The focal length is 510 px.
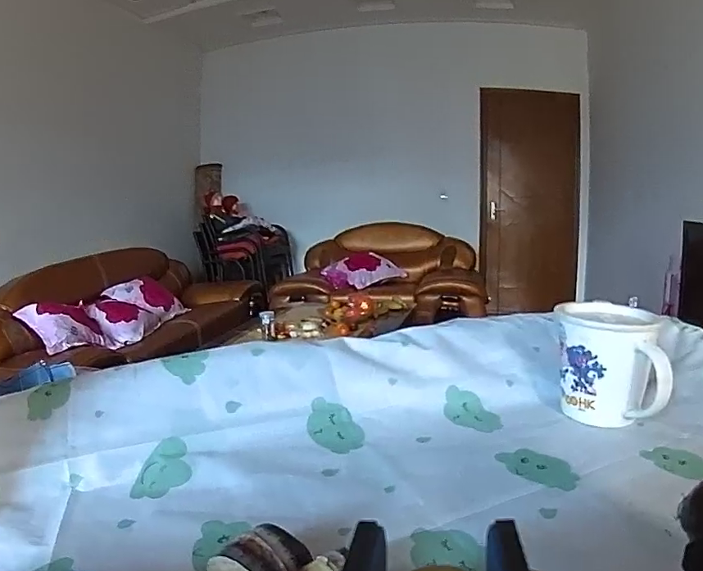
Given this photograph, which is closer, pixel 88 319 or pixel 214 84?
pixel 88 319

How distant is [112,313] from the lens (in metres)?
2.523

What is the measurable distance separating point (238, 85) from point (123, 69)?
130.4 centimetres

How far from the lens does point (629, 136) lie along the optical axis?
301.2 cm

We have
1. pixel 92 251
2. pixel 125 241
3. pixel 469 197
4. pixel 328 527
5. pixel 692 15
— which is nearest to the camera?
pixel 328 527

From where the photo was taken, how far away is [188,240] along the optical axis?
4.424 meters

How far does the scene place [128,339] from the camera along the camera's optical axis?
96.41 inches

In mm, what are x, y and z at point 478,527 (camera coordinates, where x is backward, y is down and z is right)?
(-257, 138, 71)

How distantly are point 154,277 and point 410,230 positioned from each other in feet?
6.532

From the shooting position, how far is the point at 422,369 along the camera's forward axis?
45.4 centimetres

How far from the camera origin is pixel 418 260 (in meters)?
3.857

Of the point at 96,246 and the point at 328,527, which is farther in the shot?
the point at 96,246

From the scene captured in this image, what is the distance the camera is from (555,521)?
0.253 metres

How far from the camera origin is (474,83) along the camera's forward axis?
13.582 ft

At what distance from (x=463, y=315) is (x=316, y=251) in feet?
4.645

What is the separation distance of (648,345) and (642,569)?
20.6 cm

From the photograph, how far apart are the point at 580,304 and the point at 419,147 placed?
4.063 metres

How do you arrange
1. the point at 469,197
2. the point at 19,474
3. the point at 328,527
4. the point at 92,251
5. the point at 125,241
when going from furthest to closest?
the point at 469,197 → the point at 125,241 → the point at 92,251 → the point at 19,474 → the point at 328,527

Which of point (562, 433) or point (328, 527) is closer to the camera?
point (328, 527)

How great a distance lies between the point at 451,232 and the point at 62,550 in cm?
424.7

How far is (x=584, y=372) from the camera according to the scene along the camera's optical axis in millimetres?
383

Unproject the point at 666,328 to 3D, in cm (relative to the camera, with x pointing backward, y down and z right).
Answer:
(-50.5, 3.4, 36.6)

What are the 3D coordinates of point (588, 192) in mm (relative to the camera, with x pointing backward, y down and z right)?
(-4011, -900, 2006)
